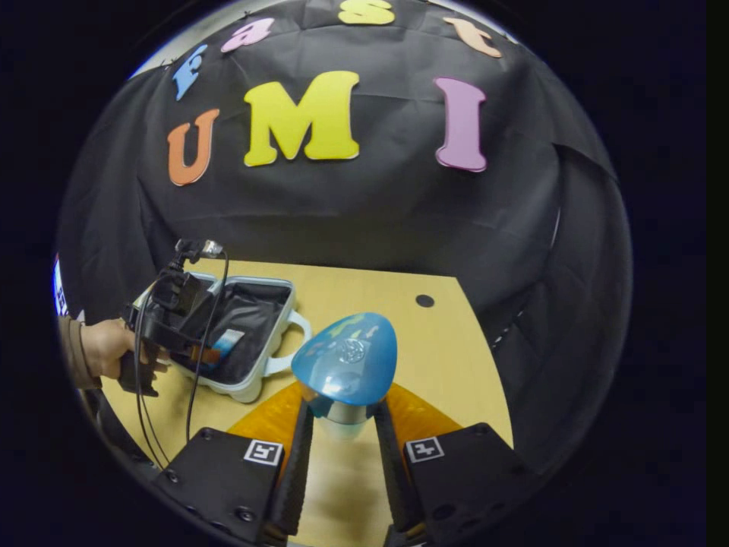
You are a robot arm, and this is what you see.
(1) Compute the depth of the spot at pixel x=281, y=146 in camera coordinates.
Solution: 623 millimetres
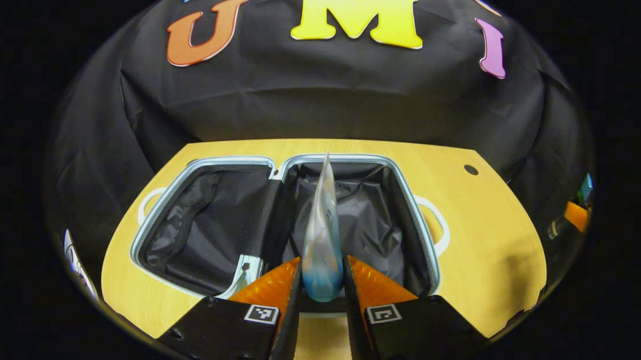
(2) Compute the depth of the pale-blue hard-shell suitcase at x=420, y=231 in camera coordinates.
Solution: 215 millimetres
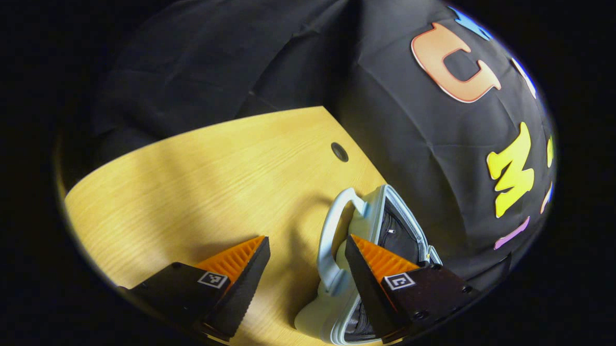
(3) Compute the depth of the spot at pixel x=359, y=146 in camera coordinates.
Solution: 448 millimetres
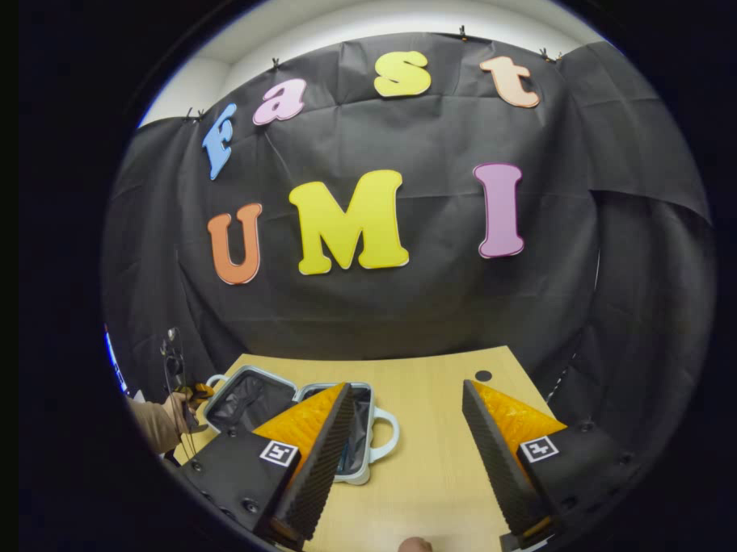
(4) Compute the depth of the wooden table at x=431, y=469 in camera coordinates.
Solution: 419 millimetres
